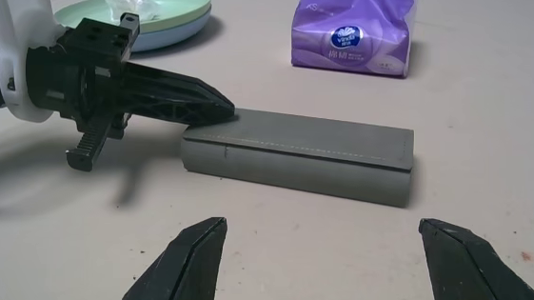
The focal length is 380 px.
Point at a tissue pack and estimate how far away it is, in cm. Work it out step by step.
Location: (354, 23)
Endpoints: (295, 13), (412, 26)
Apparent size = sqrt((412 - 295)^2 + (26 - 13)^2) = 118 px
Physical size: about 11.0 cm
Depth = focal length * physical size / apparent size = 380 * 11.0 / 118 = 35.4 cm
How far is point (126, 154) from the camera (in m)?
0.28
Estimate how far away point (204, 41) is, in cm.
45.6
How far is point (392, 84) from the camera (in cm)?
36.5
